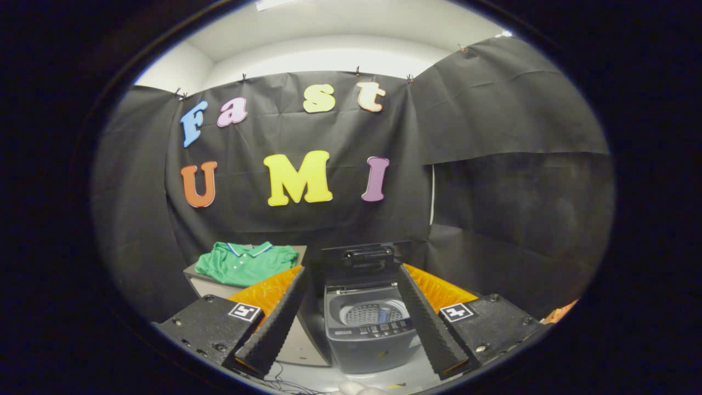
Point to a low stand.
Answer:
(200, 282)

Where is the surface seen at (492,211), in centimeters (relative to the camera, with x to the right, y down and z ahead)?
(61.8, 6.2, 61.7)

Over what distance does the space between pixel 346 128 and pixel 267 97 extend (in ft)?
1.912

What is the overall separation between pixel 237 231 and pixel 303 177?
0.556 metres

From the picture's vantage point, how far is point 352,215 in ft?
3.308

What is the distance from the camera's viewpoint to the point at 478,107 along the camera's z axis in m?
0.535

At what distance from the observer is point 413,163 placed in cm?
99.9

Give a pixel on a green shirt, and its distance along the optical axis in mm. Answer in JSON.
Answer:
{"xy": [247, 263], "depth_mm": 396}

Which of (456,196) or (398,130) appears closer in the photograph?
(456,196)

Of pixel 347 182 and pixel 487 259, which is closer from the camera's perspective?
pixel 487 259

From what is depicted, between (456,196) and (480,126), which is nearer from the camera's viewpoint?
(480,126)

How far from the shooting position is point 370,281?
660 millimetres

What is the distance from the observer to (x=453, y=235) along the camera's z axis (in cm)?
84.7

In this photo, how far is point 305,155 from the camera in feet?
2.962

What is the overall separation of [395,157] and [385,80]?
0.687 metres

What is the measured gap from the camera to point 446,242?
0.881 metres

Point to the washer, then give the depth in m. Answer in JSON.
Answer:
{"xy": [366, 329], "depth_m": 0.413}

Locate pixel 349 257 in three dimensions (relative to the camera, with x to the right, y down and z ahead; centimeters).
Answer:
(-2.4, 24.4, 62.1)

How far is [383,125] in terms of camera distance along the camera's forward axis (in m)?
0.991

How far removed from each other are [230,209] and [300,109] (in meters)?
0.794
